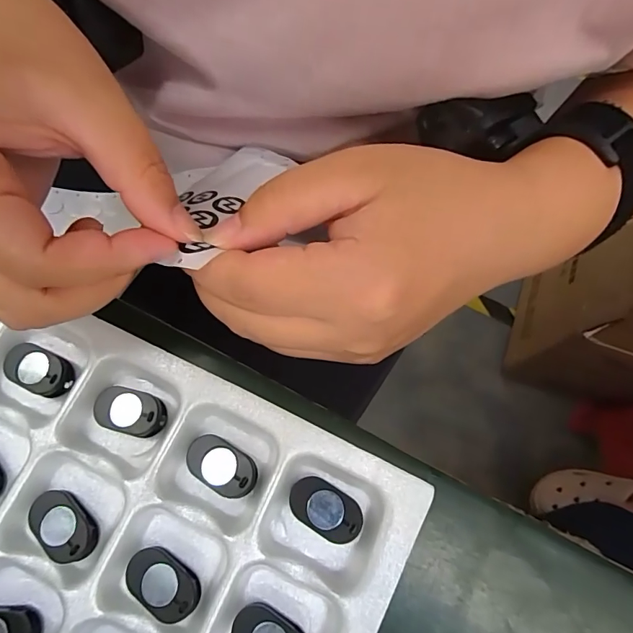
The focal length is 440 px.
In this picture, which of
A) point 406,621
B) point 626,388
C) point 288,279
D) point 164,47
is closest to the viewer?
point 288,279

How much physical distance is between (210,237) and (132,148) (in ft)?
0.119

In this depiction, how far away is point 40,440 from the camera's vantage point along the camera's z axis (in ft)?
0.534

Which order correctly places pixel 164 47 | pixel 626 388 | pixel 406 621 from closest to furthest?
pixel 406 621 < pixel 164 47 < pixel 626 388

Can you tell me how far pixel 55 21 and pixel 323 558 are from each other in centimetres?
20.5

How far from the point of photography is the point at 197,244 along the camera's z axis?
154 mm

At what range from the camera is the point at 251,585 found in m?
0.160

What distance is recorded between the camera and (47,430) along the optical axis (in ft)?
0.539

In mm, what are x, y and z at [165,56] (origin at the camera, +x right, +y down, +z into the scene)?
(-69, -116, 200)

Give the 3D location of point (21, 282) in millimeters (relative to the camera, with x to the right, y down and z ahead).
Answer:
(-92, -11, 131)

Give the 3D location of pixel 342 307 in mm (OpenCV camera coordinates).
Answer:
(8, -3, 137)

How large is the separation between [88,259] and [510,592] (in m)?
0.190

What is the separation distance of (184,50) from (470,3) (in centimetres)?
11.5

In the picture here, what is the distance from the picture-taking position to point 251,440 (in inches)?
6.95

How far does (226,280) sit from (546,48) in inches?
5.87

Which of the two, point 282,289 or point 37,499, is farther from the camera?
point 37,499

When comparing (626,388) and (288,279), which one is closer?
(288,279)

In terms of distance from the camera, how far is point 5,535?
0.503 ft

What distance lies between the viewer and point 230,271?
0.470 ft

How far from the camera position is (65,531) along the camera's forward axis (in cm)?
15.6

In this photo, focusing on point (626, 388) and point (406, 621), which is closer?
point (406, 621)

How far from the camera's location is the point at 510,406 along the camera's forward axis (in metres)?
0.952

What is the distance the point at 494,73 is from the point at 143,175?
141 mm
